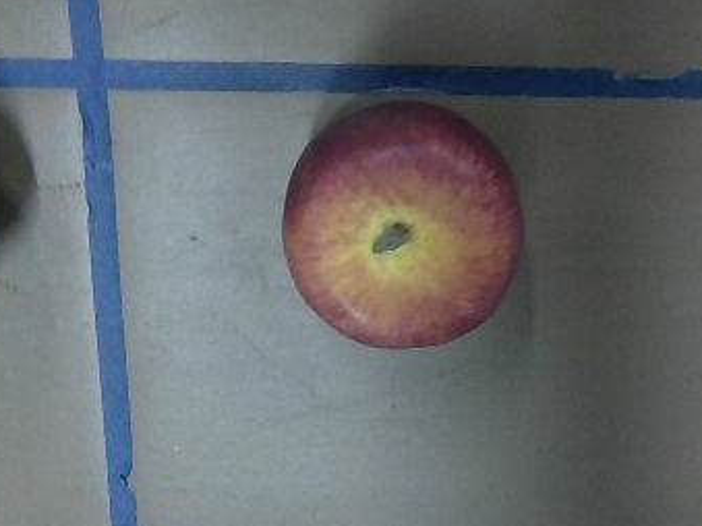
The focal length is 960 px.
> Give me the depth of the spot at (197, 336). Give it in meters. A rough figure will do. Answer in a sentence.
Seen from the camera, the spot at (197, 336) lies at a depth of 0.36 meters.
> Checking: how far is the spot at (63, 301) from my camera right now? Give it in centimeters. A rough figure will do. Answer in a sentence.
The camera sees the spot at (63, 301) at a depth of 35 centimeters.
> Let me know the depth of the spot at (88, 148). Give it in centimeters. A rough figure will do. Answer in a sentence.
Seen from the camera, the spot at (88, 148) lies at a depth of 33 centimeters.
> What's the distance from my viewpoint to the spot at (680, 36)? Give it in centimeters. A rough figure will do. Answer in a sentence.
The camera is separated from the spot at (680, 36) by 31 centimeters.
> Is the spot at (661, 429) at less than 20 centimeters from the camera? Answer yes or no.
no
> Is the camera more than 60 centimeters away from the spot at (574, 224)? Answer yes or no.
no
